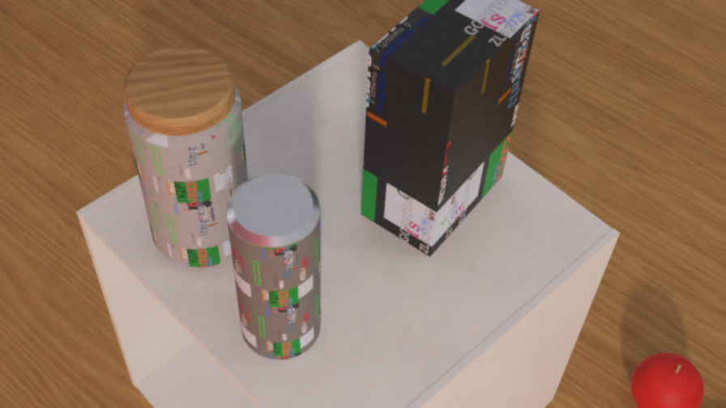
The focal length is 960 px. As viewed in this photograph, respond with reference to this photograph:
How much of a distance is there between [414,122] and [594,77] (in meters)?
0.66

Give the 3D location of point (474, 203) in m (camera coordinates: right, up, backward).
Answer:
(0.083, 0.000, -0.709)

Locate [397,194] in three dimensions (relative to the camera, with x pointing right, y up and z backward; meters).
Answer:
(0.024, 0.006, -0.660)

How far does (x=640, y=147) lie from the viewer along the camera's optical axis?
1.12 meters

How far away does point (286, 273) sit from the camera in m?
0.55

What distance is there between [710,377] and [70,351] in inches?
24.46

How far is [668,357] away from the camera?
2.883 feet

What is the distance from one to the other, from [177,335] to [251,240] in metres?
0.40

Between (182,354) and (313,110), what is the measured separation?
0.30 metres

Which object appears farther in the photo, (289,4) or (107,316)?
(289,4)

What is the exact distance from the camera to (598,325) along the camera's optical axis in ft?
3.16

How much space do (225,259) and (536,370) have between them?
0.929 feet

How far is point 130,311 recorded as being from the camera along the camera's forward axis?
81.9 centimetres

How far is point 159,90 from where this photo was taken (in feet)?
1.87

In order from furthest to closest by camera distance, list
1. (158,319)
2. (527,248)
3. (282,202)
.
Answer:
1. (158,319)
2. (527,248)
3. (282,202)

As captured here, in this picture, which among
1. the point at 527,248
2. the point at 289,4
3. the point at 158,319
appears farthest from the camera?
the point at 289,4

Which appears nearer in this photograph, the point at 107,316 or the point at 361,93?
the point at 361,93

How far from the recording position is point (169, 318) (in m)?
0.87

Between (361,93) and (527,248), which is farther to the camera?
(361,93)

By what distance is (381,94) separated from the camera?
60.1cm

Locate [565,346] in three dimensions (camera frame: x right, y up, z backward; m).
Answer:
(0.170, -0.120, -0.806)

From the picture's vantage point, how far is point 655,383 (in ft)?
2.83

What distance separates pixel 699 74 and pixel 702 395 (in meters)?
0.48
